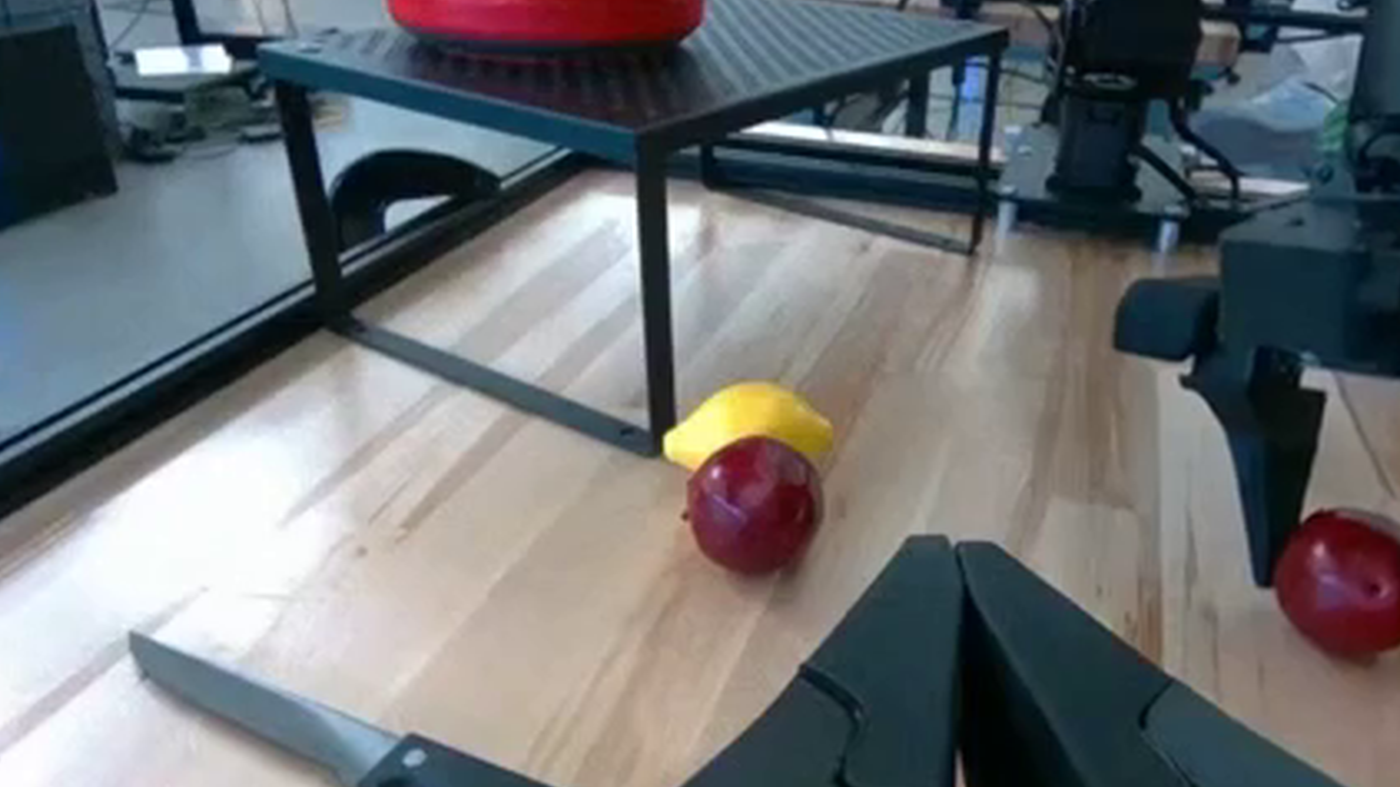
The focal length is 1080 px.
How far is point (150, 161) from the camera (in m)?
3.50
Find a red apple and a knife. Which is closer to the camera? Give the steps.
Red apple: pixel (1351, 576), depth ≈ 34.9 cm
Knife: pixel (393, 765), depth ≈ 28.4 cm
Comparison: 28.4 < 34.9
Answer: knife
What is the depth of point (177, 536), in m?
0.38
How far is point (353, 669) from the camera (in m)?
0.33
